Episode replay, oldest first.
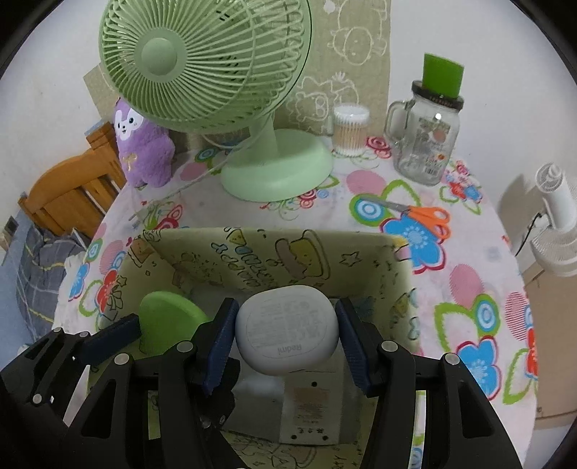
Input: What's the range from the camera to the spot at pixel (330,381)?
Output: roughly 5.5 inches
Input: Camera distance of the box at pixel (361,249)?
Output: roughly 5.1 inches
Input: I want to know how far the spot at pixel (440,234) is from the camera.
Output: roughly 8.9 inches
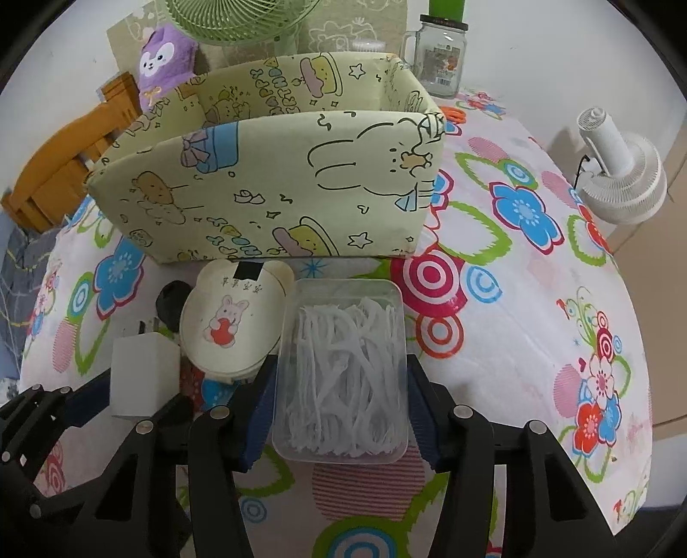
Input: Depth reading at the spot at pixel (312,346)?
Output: roughly 5.0 inches
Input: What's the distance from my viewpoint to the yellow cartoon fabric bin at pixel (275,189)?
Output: roughly 4.3 inches
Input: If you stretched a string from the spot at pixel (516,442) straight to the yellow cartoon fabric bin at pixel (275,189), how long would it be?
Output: roughly 5.4 inches
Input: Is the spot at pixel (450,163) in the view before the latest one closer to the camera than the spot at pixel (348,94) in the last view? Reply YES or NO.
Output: NO
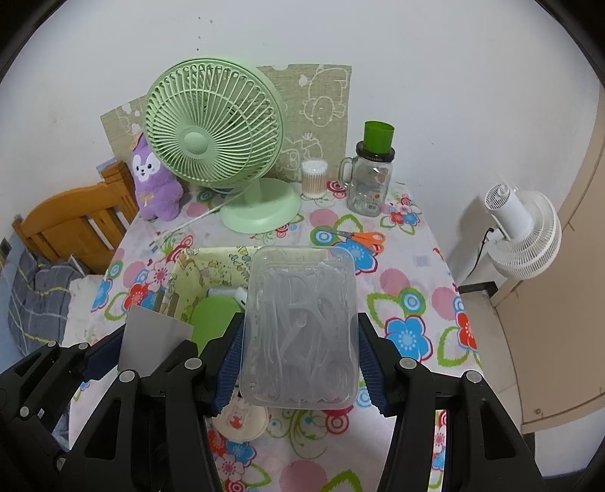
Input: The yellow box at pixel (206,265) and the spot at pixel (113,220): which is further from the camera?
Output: the spot at pixel (113,220)
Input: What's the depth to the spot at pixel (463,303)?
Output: roughly 43.0 inches
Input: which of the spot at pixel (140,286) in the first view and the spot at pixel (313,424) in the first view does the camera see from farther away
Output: the spot at pixel (140,286) in the first view
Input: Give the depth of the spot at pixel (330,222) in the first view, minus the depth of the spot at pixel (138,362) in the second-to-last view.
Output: 5.7 inches
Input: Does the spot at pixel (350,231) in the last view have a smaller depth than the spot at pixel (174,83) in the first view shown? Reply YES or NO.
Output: NO
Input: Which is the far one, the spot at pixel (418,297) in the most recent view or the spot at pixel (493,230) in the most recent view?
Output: the spot at pixel (493,230) in the most recent view
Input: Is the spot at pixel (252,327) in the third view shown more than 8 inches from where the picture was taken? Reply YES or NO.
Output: NO
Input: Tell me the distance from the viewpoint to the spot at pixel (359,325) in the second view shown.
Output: roughly 5.1 inches
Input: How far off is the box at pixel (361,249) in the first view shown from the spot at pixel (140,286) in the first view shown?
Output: roughly 6.5 inches
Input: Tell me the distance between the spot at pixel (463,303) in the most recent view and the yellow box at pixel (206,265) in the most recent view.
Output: roughly 53.3 inches
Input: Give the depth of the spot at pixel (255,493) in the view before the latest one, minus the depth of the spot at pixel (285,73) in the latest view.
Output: -9.6 inches
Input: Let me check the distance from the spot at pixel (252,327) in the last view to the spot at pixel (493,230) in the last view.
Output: roughly 27.5 inches
